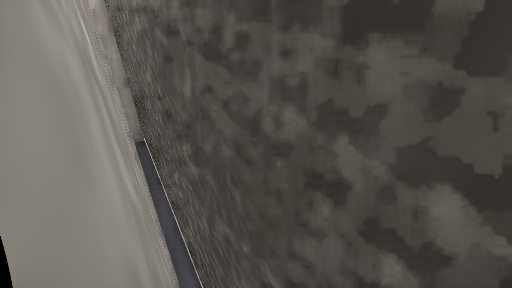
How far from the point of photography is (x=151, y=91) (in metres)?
0.691

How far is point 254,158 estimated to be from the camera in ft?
0.651

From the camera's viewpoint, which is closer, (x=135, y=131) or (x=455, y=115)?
(x=455, y=115)

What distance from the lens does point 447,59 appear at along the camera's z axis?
6.7 centimetres

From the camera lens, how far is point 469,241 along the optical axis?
0.075 metres

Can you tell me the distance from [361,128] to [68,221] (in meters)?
0.105

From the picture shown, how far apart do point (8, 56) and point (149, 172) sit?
6.725 ft

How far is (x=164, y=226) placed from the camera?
140.9 centimetres

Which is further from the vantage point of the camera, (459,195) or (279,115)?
(279,115)

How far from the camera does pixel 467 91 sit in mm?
65

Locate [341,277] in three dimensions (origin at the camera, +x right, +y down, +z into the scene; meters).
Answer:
(0.058, 0.091, 0.139)

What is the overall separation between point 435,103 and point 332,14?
0.191ft

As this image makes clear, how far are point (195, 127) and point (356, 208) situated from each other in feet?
0.951

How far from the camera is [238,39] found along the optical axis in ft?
0.544

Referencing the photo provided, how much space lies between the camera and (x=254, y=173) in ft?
0.679

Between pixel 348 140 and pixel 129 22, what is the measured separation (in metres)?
0.852

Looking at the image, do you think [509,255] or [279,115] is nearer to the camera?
[509,255]

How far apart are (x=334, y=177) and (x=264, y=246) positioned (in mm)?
156

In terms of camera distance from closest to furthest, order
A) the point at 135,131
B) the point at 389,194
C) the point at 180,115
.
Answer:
the point at 389,194
the point at 180,115
the point at 135,131

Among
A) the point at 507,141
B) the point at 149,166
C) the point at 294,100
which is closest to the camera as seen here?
the point at 507,141

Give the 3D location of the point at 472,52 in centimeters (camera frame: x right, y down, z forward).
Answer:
(6.5, -2.8, 6.2)

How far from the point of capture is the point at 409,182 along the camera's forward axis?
0.087m

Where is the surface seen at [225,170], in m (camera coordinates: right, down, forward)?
(-0.042, 0.036, 0.278)
